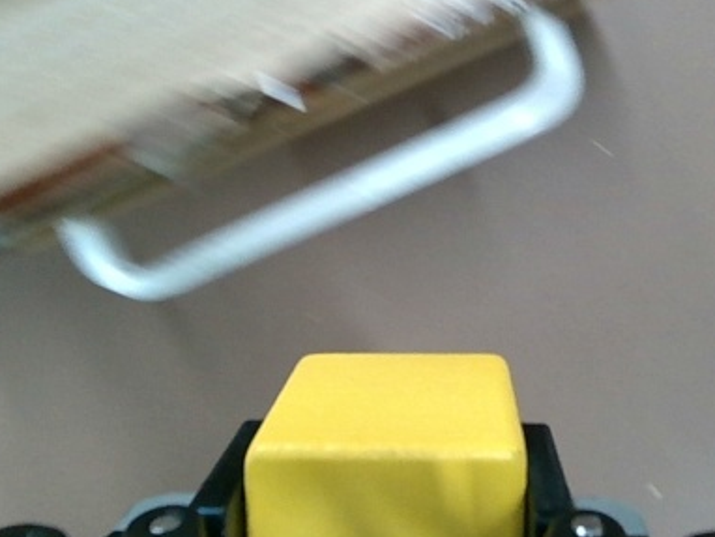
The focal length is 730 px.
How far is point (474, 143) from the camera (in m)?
0.237
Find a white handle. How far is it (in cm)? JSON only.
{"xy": [545, 98], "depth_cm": 23.9}
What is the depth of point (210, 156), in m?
0.227
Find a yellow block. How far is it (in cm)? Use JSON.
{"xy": [388, 459], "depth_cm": 12.6}
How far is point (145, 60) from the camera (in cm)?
25.0
